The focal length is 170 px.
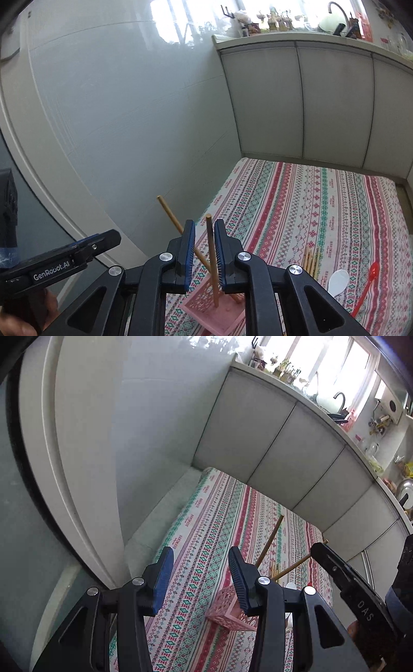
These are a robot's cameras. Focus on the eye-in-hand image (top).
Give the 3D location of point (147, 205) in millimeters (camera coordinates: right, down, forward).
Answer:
(-192, 118, 508)

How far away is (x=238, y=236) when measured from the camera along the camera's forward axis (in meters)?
0.349

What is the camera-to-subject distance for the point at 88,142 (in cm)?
33.1

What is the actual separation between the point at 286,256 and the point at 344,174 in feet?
1.120

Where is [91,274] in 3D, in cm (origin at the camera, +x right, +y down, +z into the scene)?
(-23.5, 20.8, 22.8)

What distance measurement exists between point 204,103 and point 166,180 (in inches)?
14.91

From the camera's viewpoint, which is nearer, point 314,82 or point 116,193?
point 116,193

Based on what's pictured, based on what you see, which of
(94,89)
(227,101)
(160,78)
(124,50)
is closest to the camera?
(94,89)

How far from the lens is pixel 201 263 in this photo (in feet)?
1.019

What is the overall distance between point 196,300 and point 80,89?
48.6 cm

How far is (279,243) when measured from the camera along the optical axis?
1.013 ft

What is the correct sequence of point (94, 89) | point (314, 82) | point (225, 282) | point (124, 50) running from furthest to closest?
point (314, 82)
point (124, 50)
point (94, 89)
point (225, 282)

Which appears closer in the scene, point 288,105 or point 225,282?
point 225,282

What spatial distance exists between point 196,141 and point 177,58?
353 millimetres

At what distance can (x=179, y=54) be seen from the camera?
1.754 feet

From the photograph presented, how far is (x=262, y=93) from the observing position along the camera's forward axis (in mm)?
792

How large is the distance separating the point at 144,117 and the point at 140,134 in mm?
53

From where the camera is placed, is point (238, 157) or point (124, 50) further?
point (238, 157)

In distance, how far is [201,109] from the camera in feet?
2.284

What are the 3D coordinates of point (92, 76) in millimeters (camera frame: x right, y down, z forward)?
(-281, -236, 304)

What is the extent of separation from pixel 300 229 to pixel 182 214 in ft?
1.539

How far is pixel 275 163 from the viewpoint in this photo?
1.740 ft

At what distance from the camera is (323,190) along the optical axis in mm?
382
